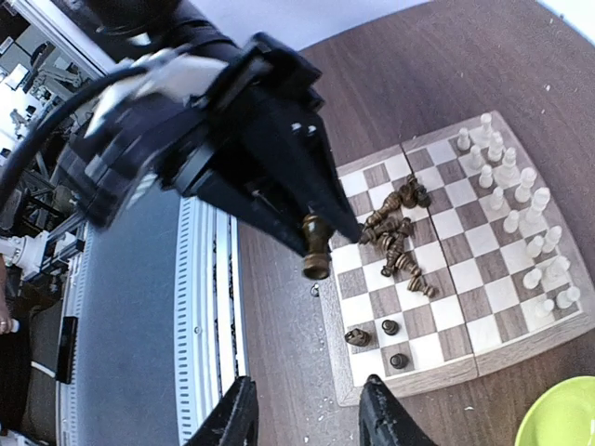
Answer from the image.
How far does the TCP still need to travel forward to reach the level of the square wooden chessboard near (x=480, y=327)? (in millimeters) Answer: 132 mm
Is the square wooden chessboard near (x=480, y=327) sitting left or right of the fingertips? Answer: Right
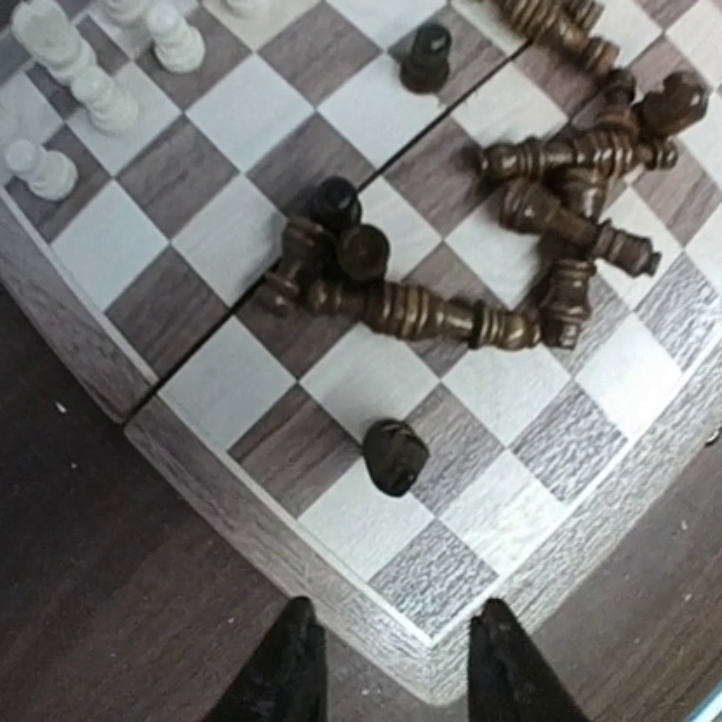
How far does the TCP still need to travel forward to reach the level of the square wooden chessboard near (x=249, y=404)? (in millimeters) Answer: 81 mm
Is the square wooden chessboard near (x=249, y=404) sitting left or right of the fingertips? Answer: Left
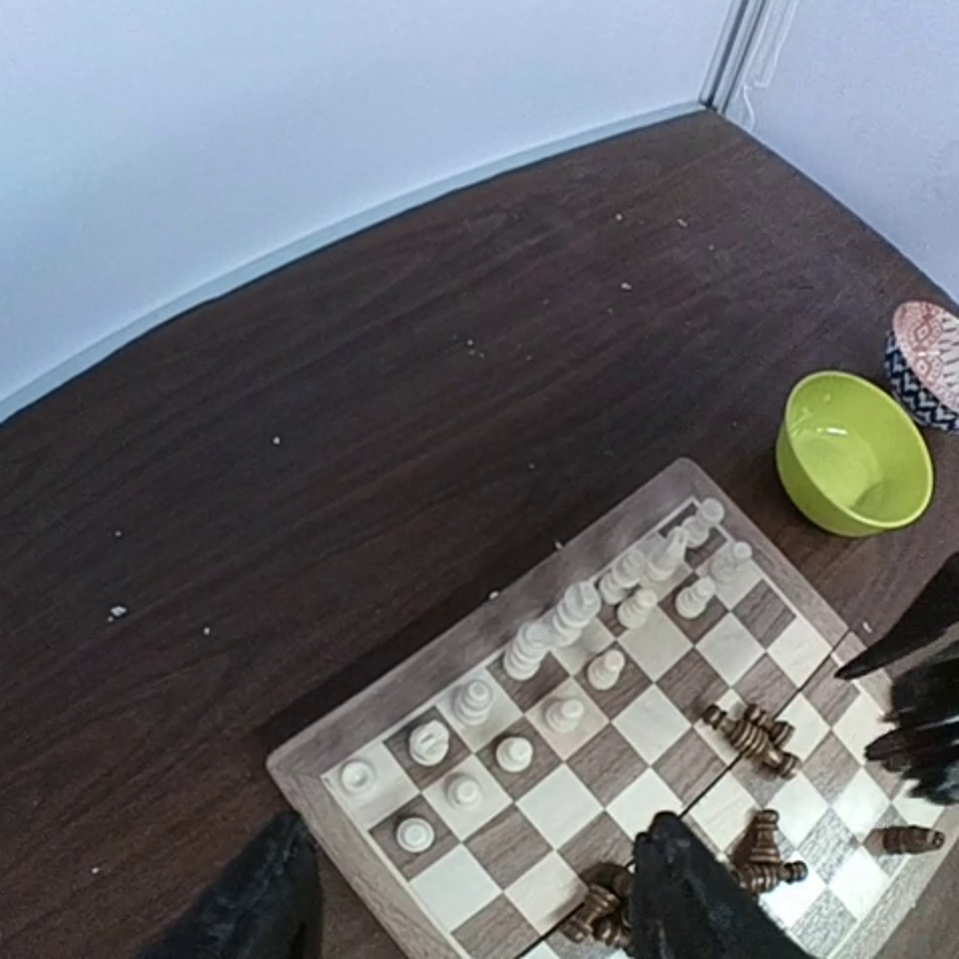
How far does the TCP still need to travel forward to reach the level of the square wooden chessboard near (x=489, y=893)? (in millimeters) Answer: 108 mm
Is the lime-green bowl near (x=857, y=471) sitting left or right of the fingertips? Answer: Right
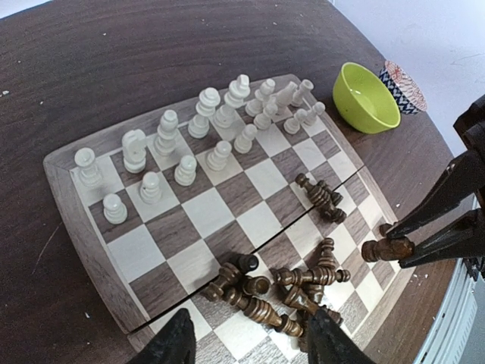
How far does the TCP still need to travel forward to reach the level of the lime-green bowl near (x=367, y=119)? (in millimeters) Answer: 242 mm
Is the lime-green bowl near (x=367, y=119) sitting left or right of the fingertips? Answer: Right
